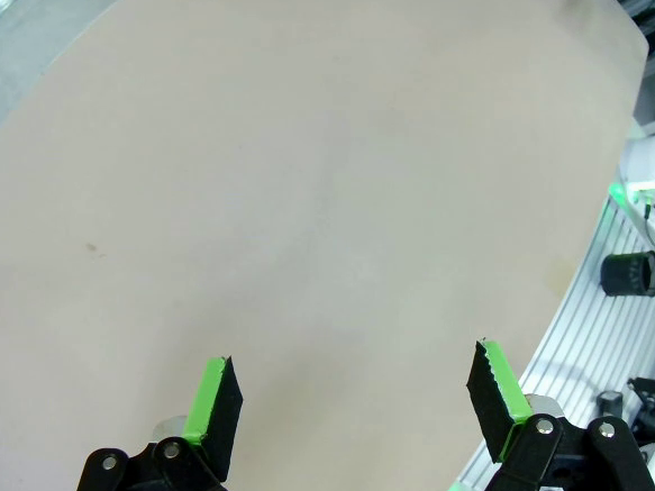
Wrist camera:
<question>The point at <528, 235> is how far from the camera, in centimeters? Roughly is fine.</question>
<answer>43 centimeters.</answer>
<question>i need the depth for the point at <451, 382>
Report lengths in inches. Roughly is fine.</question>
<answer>15 inches.</answer>
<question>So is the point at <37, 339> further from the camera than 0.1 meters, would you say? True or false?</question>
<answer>True.</answer>
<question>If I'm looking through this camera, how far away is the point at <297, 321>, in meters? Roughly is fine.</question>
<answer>0.36 meters.</answer>
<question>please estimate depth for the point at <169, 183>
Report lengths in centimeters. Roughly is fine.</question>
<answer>35 centimeters.</answer>
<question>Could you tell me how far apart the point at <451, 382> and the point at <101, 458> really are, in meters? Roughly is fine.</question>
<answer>0.37 meters.</answer>
